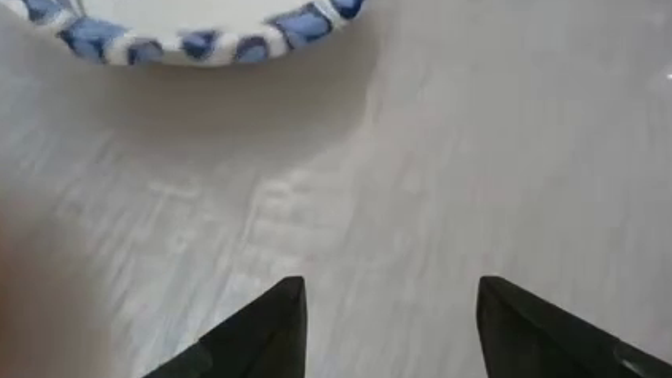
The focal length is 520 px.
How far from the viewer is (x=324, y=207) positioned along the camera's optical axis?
216 millimetres

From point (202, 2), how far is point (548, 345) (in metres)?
0.252

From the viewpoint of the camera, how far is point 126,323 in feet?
0.601

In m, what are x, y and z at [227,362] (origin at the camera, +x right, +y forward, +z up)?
(-0.014, 0.068, -0.023)

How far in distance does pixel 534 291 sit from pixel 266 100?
14.5 centimetres

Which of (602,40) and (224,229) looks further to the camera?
(602,40)

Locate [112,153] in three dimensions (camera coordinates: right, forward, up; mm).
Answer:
(-97, 224, 15)

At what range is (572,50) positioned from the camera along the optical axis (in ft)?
0.898

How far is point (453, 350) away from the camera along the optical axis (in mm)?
187

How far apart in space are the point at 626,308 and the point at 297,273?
12.9 centimetres

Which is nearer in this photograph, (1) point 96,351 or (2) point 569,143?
(1) point 96,351

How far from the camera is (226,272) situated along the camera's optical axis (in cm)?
19.6

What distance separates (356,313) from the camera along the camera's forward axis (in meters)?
0.194

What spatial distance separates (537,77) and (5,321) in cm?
25.6

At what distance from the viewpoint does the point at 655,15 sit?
29.7 centimetres

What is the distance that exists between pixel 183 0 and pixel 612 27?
235mm

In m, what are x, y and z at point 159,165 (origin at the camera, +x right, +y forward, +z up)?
(-0.075, 0.222, 0.010)

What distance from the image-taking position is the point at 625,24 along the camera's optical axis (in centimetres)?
29.0

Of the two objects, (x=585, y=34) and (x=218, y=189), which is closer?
(x=218, y=189)

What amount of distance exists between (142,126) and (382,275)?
127mm

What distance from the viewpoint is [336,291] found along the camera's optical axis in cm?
19.7
